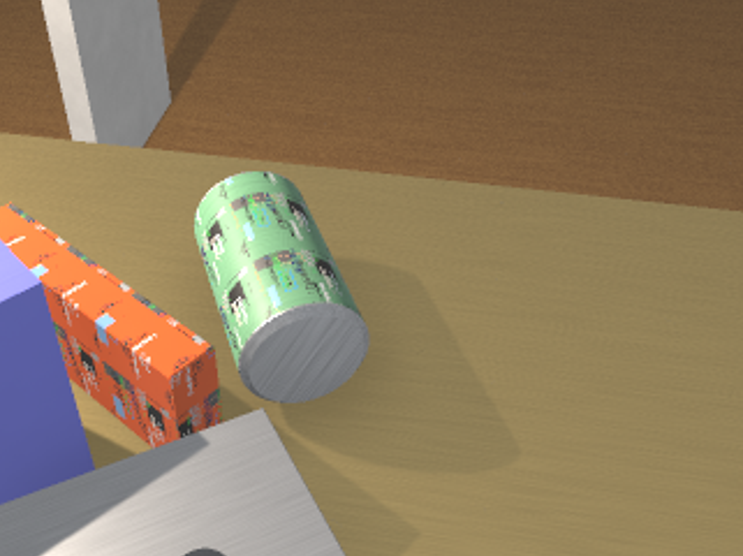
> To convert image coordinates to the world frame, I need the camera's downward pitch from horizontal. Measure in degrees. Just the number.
41
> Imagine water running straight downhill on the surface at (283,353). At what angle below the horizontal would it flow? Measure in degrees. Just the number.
90
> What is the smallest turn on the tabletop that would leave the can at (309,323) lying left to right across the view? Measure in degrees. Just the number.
70
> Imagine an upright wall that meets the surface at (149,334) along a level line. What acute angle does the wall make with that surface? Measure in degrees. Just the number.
90
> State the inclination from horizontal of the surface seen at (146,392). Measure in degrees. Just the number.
90
